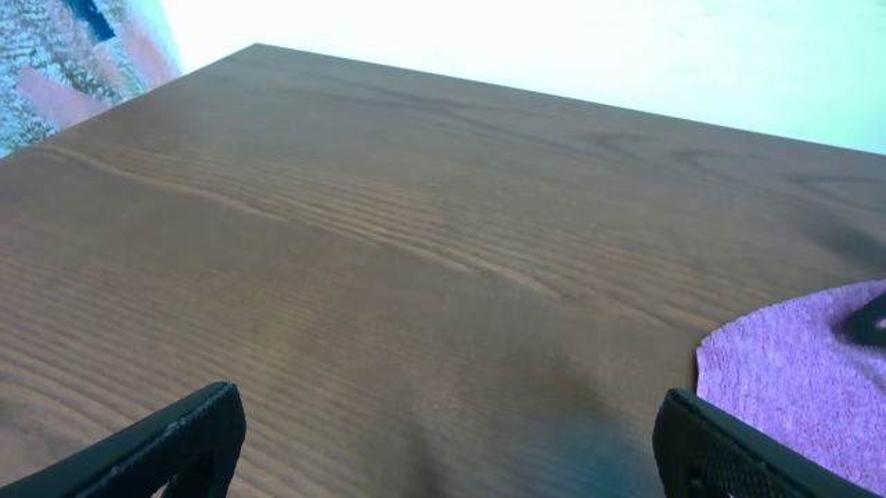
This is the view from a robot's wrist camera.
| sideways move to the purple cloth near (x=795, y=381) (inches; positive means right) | 8 |
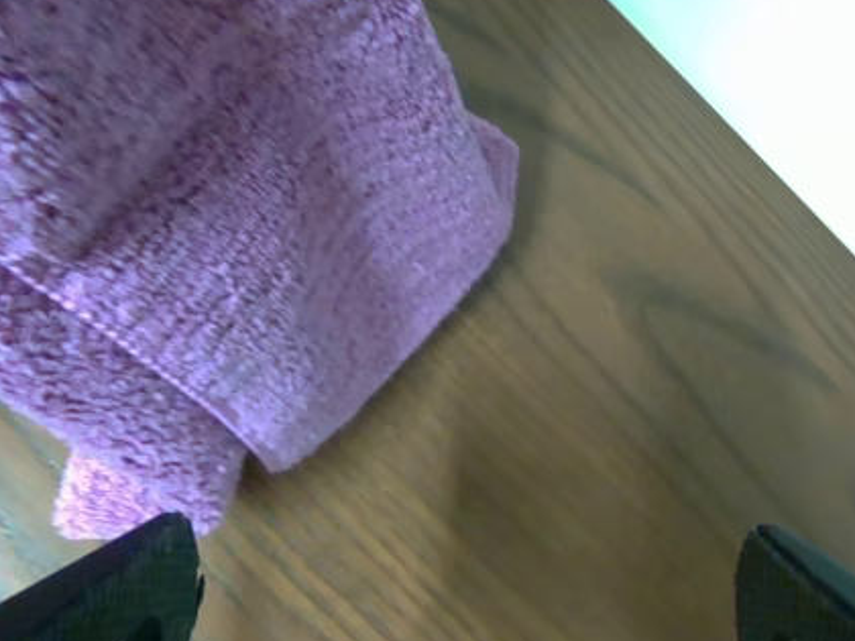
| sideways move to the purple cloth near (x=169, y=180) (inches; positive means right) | -2 |
